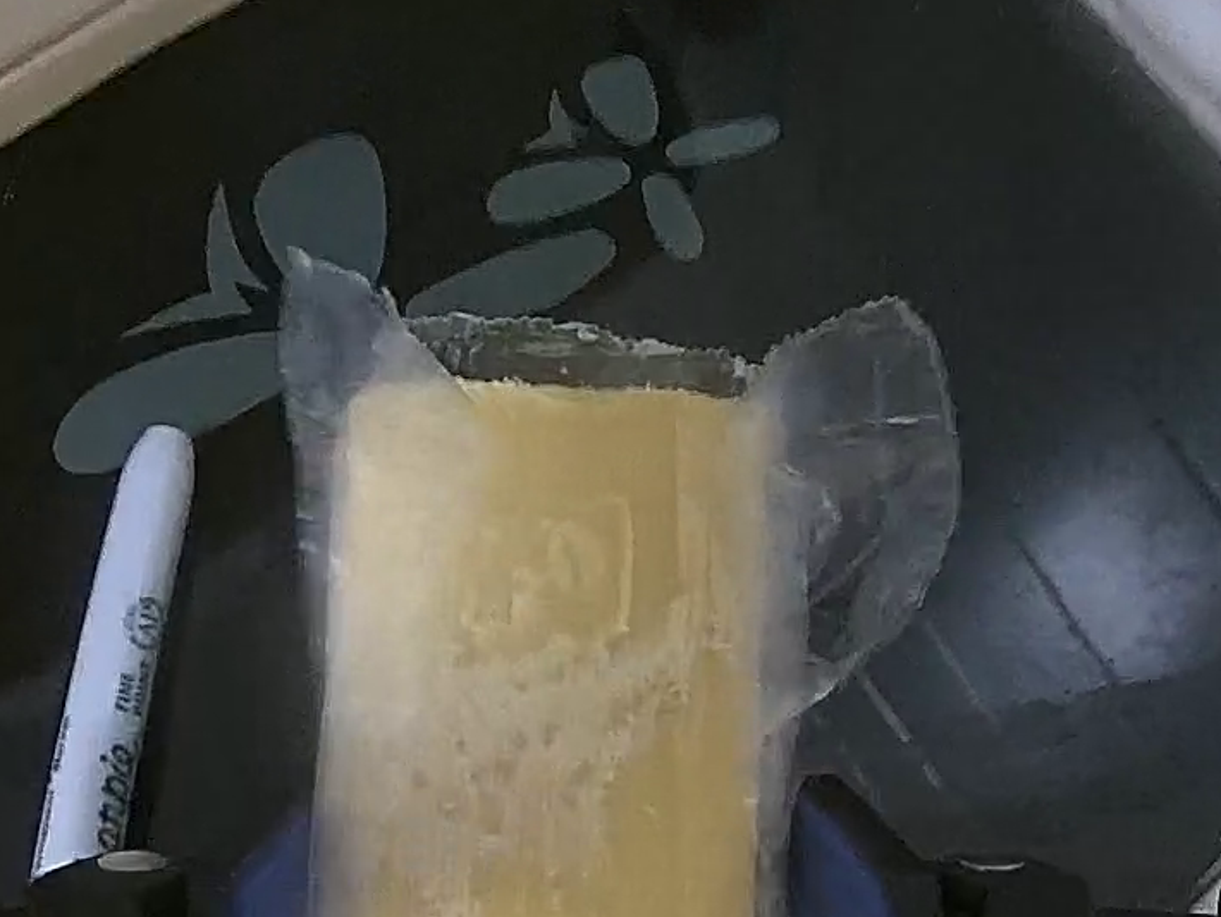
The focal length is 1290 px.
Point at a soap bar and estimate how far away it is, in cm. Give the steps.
Position in the image: (533, 845)
Edge pixels: (320, 758), (761, 782)
Apparent size = sqrt((761 - 320)**2 + (782 - 758)**2) = 442 px
Physical size ~ 4.3 cm
Depth = focal length * physical size / apparent size = 1290 * 4.3 / 442 = 12.5 cm
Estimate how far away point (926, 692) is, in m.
0.166
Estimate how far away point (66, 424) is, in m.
0.173
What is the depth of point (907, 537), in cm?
16.9
